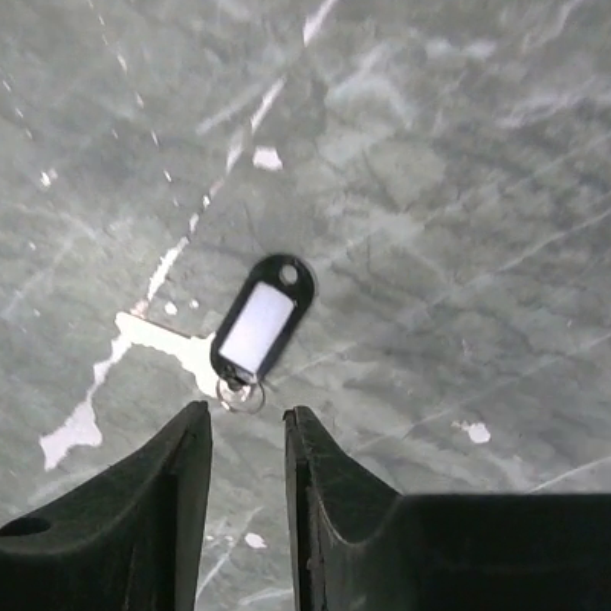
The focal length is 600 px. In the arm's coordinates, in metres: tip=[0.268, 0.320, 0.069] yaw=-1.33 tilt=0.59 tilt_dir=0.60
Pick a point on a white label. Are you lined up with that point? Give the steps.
White label: at (268, 309)
Where the gripper would land: (300, 340)
Offset right in the image ≈ -0.011 m
Offset up in the image ≈ 0.011 m
Image right, in the arm's axes = (cos(yaw), sin(yaw)) = (cos(-1.33), sin(-1.33)) = (0.238, -0.971)
Image up, in the arm's axes = (-sin(yaw), cos(yaw)) = (0.971, 0.238)
Move = offset right · image right + offset up · image up = -0.011 · (0.238, -0.971) + 0.011 · (0.971, 0.238) = (0.008, 0.013) m
Target = tip + move = (0.268, 0.320) + (0.008, 0.013) = (0.276, 0.333) m
Distance to move = √(0.008² + 0.013²) = 0.015 m
Lined up (within 0.02 m)? 0.015 < 0.02, so yes
